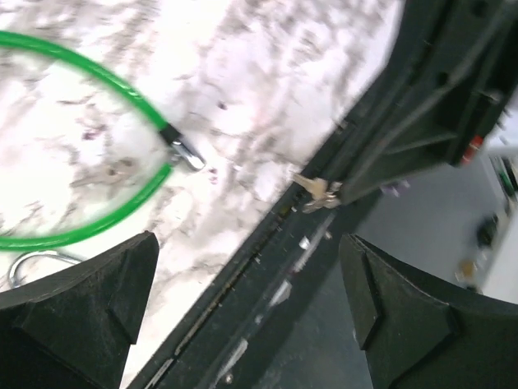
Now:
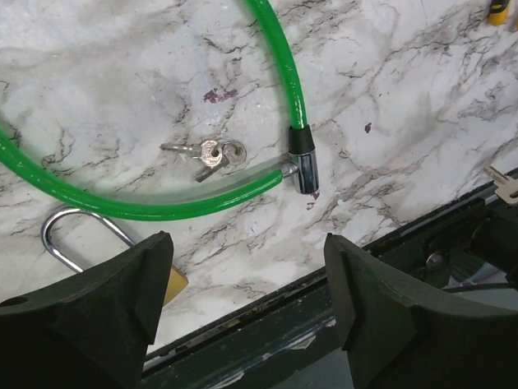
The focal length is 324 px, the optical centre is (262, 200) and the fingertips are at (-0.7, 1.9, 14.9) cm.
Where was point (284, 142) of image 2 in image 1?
[163, 144]
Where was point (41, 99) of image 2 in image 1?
out of view
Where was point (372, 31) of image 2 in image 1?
[180, 43]
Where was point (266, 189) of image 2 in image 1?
[164, 180]
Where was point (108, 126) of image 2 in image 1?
[22, 188]
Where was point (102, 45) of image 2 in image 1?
out of view
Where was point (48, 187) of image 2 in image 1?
[1, 246]
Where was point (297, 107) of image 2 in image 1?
[155, 115]
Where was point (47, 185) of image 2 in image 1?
[0, 245]
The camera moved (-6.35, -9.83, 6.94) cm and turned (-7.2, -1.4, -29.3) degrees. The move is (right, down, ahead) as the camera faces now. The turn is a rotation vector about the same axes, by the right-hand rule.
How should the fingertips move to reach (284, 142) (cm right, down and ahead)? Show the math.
Match in image 1: (163, 144)
Lens distortion: small
Corrected for the turn = (163, 144) rotated by (7.2, 1.4, 29.3) degrees = (219, 62)
Disparity in y = 62 − 142 = -80 px
Pixels from centre = 62 − 200 = -138 px
Depth = (focal length × move down − pixels from centre × move ahead) / disparity = (324 × (-9.83) − (-138) × 6.94) / (-80) = (-3184.92 − (-957.72)) / (-80) = -2227.2 / (-80) = 27.8 cm
Right of the camera = (x − centre x) × depth / focal length = (284 − 262) × 27.8 / 324 = 1.9 cm
Down from the camera = (y − centre y) × depth / focal length = (142 − 200) × 27.8 / 324 = -5.0 cm
From the fingertips = (right, down, depth) − fingertips = (1.9, -5.0, 27.8) − (-0.7, 1.9, 14.9) = (2.6, -6.9, 12.9) cm
If I closed now, would that point be between the fingertips? no
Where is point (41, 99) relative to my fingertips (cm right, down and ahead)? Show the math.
Match in image 1: out of view, so can't triangulate
Depth by eye ≈ 19.0 cm
Right of the camera ≈ -13.2 cm
Down from the camera ≈ -6.0 cm
From the fingertips = (right, down, depth) − fingertips = (-13.2, -6.0, 19.0) − (-0.7, 1.9, 14.9) = (-12.5, -7.9, 4.1) cm
If I closed now, would that point be between the fingertips? no
